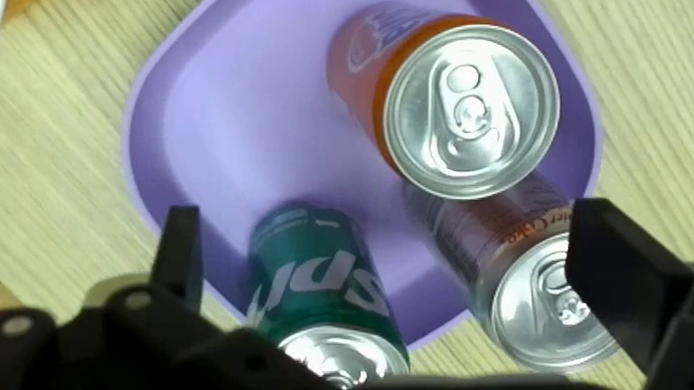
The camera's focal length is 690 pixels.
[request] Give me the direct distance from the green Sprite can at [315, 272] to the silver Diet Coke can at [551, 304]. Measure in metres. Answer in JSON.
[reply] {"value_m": 0.084}
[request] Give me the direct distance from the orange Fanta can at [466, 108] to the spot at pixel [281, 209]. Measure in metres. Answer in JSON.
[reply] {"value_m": 0.132}
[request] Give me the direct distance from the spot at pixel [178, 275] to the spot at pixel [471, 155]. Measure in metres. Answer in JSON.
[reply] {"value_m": 0.116}
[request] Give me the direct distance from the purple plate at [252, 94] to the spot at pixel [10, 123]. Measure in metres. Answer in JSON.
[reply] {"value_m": 0.111}
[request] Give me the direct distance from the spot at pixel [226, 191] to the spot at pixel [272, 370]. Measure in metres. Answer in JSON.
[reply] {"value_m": 0.229}
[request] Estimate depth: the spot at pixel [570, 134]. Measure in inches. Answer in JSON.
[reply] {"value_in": 12.7}
